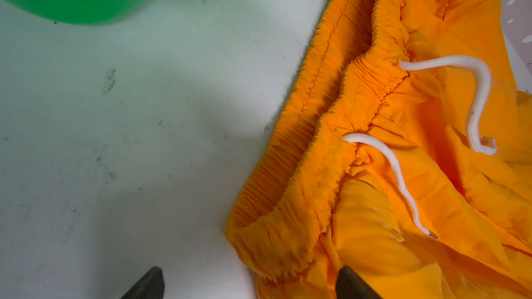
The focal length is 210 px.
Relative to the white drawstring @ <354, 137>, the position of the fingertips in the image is lower.
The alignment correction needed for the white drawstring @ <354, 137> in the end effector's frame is 7.2 centimeters right and 3.8 centimeters up.
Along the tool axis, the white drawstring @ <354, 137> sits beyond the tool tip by 6.7 centimeters.
